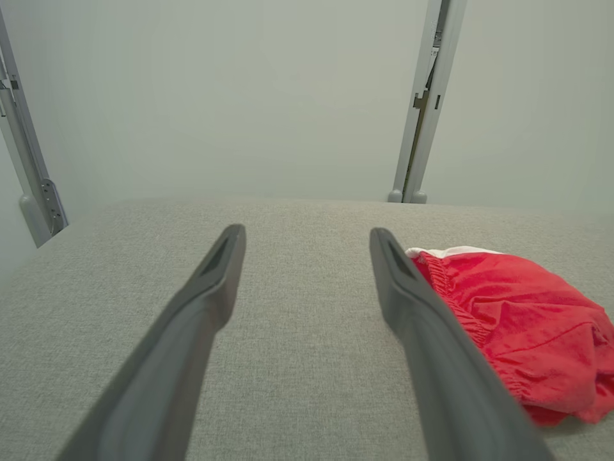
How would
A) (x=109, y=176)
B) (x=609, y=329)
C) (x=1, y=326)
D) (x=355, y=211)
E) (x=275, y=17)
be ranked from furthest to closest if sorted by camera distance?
(x=109, y=176), (x=275, y=17), (x=355, y=211), (x=1, y=326), (x=609, y=329)

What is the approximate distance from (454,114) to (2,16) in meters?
1.099

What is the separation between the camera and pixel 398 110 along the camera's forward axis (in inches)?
31.12

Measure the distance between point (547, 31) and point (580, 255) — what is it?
0.623m

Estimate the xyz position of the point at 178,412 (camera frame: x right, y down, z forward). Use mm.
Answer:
(-25, 36, 61)

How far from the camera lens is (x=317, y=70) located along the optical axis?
0.735m

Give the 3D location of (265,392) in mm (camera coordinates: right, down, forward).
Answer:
(-30, 116, 225)

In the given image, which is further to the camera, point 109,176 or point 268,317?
point 109,176

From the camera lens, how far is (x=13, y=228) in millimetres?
683

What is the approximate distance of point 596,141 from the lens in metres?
0.829

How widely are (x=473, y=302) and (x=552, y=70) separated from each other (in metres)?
0.820

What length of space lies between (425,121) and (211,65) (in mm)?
553

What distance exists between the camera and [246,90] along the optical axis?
74.9 centimetres

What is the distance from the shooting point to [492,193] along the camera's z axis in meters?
0.904

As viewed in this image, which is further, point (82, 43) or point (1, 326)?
point (82, 43)

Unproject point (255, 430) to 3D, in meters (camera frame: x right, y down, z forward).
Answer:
(-0.033, 0.131, 0.205)

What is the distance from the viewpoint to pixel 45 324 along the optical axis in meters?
0.263

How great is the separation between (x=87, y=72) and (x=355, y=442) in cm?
91.2

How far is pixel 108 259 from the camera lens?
1.130ft

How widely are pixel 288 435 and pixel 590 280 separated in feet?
1.214

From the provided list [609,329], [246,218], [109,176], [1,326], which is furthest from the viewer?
[109,176]

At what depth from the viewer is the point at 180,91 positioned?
743 mm

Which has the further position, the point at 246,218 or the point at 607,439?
the point at 246,218
